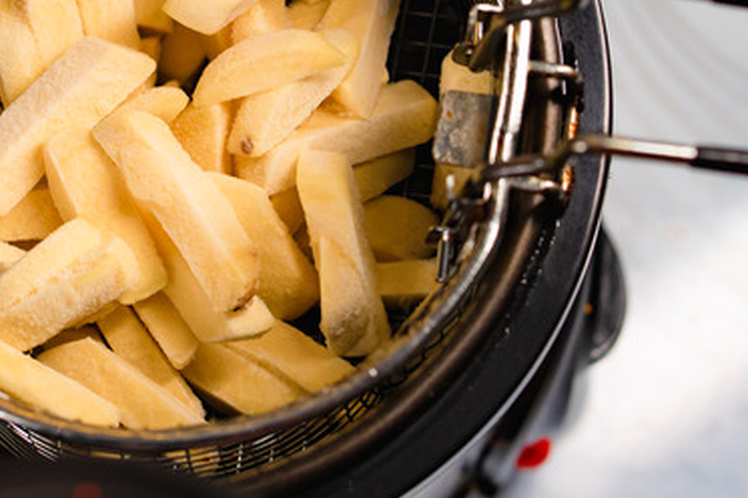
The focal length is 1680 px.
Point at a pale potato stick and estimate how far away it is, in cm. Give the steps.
Pixel: (341, 256)
Endpoints: (319, 151), (361, 354)
Apparent size = √((361 - 319)² + (354 - 151)²) = 207 px
Physical size ≈ 5.0 cm
Depth = focal length × physical size / apparent size = 1680 × 5.0 / 207 = 40.6 cm
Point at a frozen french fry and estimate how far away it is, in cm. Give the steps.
Pixel: (183, 205)
Endpoints: (117, 115), (251, 298)
Apparent size = √((251 - 117)² + (298 - 115)²) = 227 px
Physical size ≈ 5.4 cm
Depth = focal length × physical size / apparent size = 1680 × 5.4 / 227 = 40.0 cm
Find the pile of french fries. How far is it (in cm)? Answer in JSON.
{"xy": [155, 153], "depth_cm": 40.3}
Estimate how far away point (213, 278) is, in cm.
39.3
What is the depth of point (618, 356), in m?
0.539
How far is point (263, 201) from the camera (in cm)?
42.0
